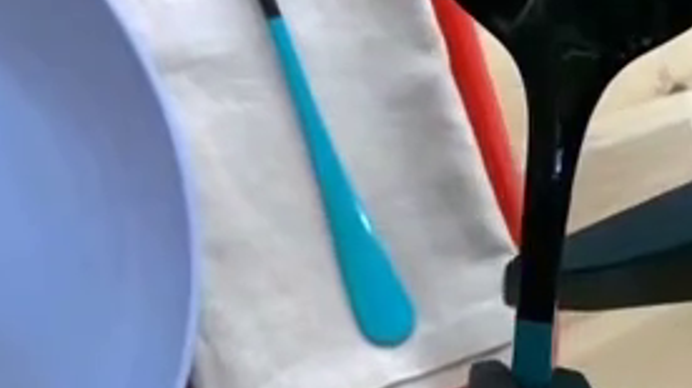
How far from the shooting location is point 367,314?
0.889 feet

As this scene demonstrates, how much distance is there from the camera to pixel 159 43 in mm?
261

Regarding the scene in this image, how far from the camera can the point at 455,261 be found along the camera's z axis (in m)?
0.28

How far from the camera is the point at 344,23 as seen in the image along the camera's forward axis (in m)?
0.28

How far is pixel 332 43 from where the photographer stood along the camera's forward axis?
11.06 inches

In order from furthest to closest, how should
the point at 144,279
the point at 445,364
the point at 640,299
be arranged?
the point at 445,364 → the point at 144,279 → the point at 640,299

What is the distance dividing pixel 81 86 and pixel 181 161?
0.125 feet

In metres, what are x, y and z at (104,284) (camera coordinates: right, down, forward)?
(-0.067, 0.026, 0.242)

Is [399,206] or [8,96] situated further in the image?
[399,206]

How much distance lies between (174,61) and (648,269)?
18.4 centimetres

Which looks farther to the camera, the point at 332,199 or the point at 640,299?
the point at 332,199

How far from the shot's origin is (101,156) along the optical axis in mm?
245

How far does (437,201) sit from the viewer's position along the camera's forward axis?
283 millimetres

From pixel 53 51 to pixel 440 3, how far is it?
0.413ft

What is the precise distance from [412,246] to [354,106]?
0.05 meters

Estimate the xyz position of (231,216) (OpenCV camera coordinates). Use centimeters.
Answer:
(-3.4, 0.8, 26.1)

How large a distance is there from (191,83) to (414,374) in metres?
0.12

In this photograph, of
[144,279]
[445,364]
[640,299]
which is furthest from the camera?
[445,364]

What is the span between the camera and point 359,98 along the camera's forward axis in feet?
0.92

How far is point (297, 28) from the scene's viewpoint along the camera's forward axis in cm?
27.8

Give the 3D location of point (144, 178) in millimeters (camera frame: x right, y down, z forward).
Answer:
(-54, -4, 237)

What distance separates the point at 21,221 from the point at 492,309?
148 mm

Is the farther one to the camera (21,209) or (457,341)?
(457,341)
